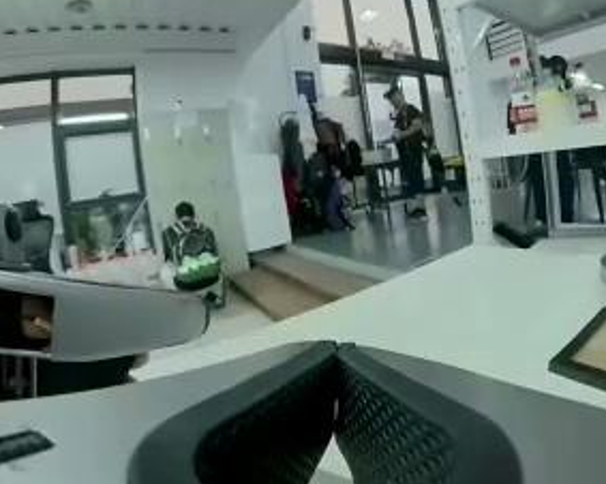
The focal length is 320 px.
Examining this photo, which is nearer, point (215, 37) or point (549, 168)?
point (549, 168)

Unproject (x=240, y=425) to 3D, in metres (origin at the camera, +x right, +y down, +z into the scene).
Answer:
(-0.015, 0.043, 0.072)

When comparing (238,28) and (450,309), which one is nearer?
(450,309)

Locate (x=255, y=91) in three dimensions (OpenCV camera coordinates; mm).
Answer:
(-602, -1800, 3603)

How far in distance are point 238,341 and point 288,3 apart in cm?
295.5

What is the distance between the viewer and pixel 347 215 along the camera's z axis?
12.717 feet

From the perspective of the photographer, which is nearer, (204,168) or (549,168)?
(549,168)

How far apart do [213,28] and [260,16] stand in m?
0.740

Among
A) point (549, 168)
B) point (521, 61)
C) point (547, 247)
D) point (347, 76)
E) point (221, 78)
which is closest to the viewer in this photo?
point (521, 61)

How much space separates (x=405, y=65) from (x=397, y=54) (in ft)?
0.824

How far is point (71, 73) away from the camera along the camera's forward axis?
9.525 feet

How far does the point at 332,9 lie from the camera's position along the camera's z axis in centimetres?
408.3

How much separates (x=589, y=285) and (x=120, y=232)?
389.6cm

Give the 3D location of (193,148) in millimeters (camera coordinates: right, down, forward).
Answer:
(-1097, -892, 3046)

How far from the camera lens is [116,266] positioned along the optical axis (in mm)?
3073

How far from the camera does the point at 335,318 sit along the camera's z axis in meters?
0.540

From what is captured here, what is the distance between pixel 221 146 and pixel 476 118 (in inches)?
112.36

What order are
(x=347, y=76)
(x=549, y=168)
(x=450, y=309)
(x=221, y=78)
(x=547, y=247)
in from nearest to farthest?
(x=450, y=309) → (x=547, y=247) → (x=549, y=168) → (x=221, y=78) → (x=347, y=76)

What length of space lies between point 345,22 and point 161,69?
2.920 metres

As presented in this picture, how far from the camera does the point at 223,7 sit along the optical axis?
2719 millimetres

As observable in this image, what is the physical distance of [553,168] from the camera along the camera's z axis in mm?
992

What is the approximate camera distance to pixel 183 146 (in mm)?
2997

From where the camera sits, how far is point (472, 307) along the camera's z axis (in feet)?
1.528
